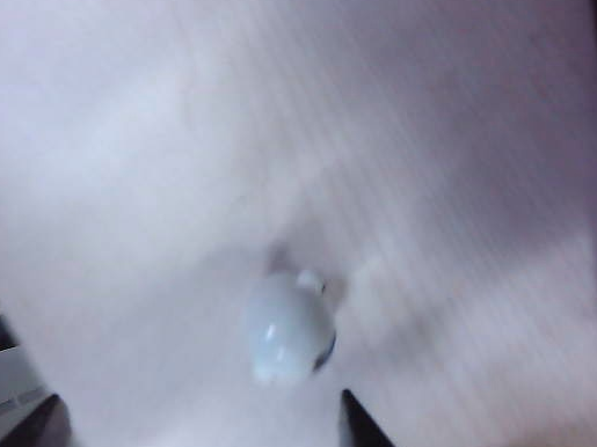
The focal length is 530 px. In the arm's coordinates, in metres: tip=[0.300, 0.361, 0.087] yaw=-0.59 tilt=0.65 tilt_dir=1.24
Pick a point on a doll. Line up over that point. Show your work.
Doll: at (290, 325)
Going straight down, the gripper lands at: (262, 342)
Gap right in the image ≈ 0.013 m
Gap up in the image ≈ 0.010 m
Image right, in the arm's axes = (cos(yaw), sin(yaw)) = (cos(-0.59), sin(-0.59)) = (0.831, -0.556)
Image up, in the arm's axes = (-sin(yaw), cos(yaw)) = (0.556, 0.831)
Move = gap right × image right + gap up × image up = 0.013 × (0.831, -0.556) + 0.010 × (0.556, 0.831) = (0.016, 0.001) m
Target = tip + move = (0.300, 0.361) + (0.016, 0.001) = (0.316, 0.362) m
Length of the move = √(0.016² + 0.001²) = 0.016 m
Already lined up (within 0.02 m)? 0.016 < 0.02, so yes
